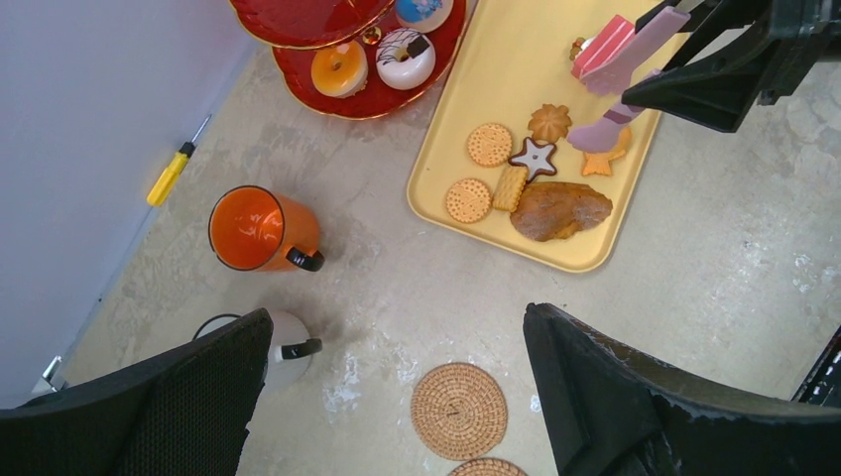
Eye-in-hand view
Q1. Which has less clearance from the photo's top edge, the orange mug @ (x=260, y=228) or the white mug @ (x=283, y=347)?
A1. The orange mug.

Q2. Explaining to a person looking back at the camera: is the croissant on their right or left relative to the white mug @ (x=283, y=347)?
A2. Left.

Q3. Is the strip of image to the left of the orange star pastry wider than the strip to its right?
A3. Yes.

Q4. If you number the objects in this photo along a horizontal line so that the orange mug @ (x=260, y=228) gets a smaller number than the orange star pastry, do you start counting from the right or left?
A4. Left.

